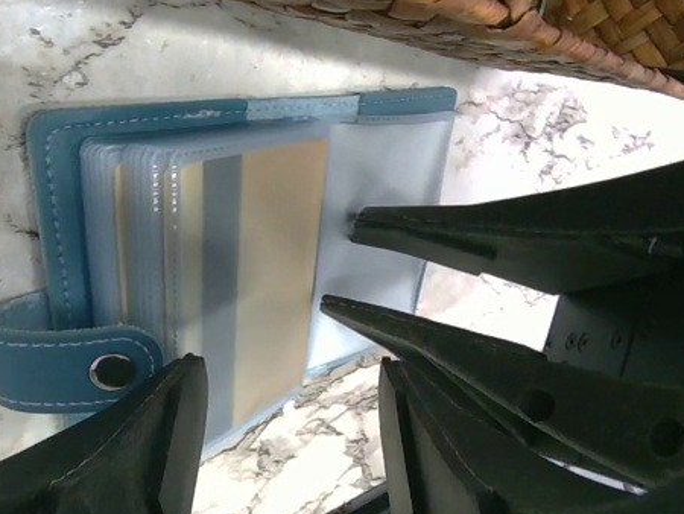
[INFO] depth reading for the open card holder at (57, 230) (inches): 5
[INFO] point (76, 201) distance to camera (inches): 5
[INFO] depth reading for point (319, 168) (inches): 7
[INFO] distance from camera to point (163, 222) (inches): 5
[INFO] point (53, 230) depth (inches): 5
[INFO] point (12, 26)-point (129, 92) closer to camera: point (12, 26)
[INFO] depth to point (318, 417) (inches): 10
